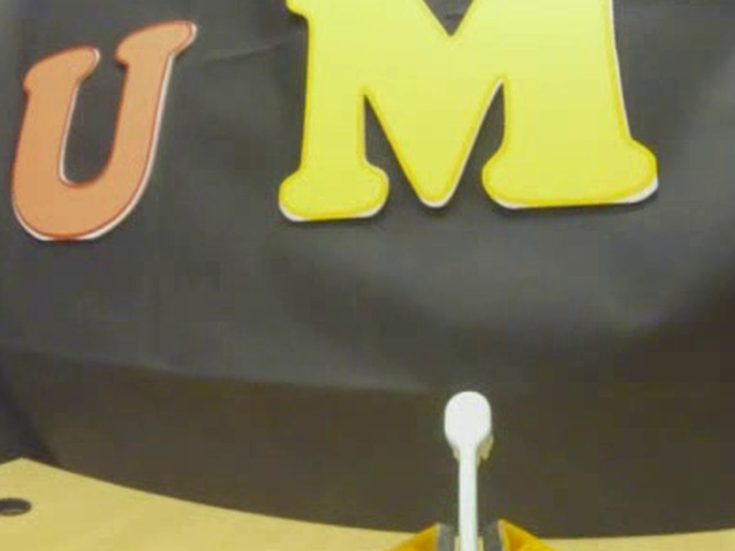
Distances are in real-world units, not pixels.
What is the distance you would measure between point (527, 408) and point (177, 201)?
433 millimetres

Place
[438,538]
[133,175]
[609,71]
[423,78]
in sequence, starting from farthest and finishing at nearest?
1. [133,175]
2. [423,78]
3. [609,71]
4. [438,538]

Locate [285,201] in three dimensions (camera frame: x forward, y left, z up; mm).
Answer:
(600, 83, 82)

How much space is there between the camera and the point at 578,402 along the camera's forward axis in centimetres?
50.6

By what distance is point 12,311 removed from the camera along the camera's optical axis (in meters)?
0.722

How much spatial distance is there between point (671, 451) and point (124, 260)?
610mm

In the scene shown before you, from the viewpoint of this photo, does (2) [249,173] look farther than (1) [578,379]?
Yes

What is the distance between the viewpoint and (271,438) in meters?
0.593

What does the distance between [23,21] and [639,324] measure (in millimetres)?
1001

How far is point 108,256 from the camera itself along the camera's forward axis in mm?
666

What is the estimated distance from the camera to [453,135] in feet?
1.795

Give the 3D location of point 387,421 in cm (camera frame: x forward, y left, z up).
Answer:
(56.1, -1.5, -15.6)

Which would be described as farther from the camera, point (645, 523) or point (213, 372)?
point (213, 372)

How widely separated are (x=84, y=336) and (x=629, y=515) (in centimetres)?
63.1

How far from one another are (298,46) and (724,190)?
460mm

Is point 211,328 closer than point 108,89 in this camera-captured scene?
Yes

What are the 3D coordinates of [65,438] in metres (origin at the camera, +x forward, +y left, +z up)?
(0.695, 0.399, -0.233)

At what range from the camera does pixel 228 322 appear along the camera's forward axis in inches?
23.76

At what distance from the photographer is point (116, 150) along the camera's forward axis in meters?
0.684

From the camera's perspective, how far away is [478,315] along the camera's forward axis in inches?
20.92

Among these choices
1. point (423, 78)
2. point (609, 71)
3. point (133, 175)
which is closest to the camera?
point (609, 71)

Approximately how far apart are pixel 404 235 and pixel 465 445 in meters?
0.402

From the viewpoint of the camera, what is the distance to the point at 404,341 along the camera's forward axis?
0.554m
